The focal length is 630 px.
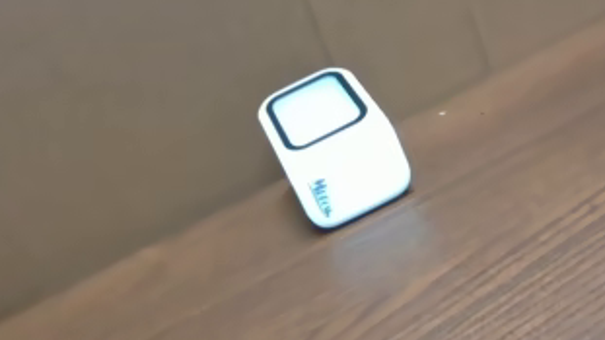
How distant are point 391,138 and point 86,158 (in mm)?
300

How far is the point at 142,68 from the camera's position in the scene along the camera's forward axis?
593mm

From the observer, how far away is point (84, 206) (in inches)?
24.64

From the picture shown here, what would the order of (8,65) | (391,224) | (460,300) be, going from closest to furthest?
(460,300) < (391,224) < (8,65)

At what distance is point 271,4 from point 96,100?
18.3 centimetres

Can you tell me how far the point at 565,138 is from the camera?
1.580 ft

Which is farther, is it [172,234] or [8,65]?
[172,234]

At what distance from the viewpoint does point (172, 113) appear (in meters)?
0.611

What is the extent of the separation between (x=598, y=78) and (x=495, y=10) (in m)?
0.135

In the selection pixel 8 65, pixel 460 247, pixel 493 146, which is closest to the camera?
pixel 460 247

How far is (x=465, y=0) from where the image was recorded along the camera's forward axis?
0.628m

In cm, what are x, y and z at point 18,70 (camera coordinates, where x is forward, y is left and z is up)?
(57.4, 25.2, 8.7)

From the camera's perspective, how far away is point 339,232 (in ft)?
1.631

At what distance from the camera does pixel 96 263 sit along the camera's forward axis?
0.647 metres

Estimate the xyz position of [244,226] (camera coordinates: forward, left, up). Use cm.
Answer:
(58.0, 5.3, -5.3)

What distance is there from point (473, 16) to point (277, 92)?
0.219m

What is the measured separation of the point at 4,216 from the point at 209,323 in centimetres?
27.6

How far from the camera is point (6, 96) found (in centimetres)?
57.9

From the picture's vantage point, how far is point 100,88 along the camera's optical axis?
23.30 inches

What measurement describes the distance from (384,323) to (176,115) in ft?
1.060

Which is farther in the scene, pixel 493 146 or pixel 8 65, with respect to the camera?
pixel 8 65

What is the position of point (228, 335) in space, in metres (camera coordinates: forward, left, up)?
(0.437, 0.052, -0.116)
